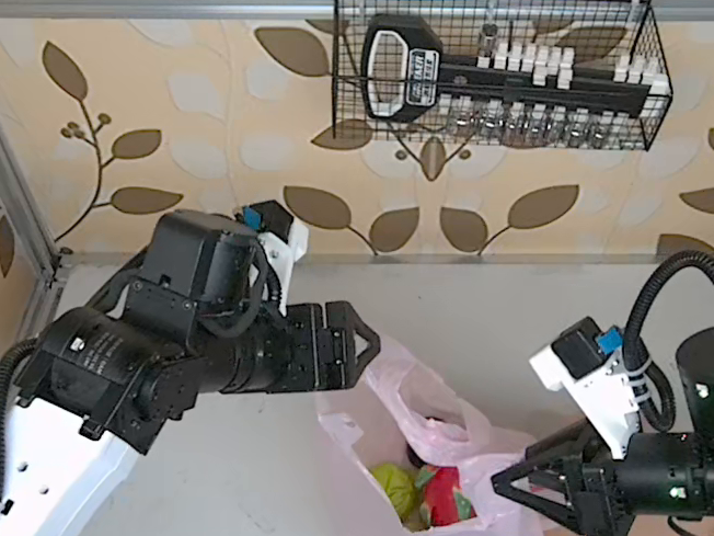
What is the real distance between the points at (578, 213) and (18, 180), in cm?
80.9
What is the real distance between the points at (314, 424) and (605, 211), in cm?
68.7
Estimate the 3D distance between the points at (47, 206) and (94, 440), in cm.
87.7
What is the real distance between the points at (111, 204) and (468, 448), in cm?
75.8
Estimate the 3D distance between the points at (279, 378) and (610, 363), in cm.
23.8
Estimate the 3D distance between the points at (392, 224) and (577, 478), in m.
0.725
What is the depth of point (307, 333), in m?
0.592
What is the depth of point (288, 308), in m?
0.602
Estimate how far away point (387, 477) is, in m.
0.926
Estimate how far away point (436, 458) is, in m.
0.697
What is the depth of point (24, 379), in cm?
45.5
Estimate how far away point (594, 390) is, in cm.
55.0
